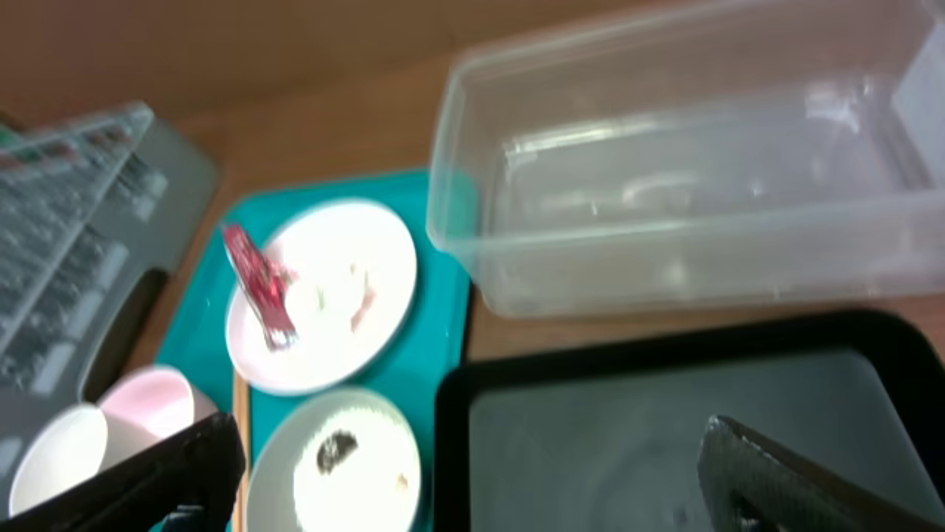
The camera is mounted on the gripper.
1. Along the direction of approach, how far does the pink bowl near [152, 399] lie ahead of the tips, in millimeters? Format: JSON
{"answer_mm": 247}
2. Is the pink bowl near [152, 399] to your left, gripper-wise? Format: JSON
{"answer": true}
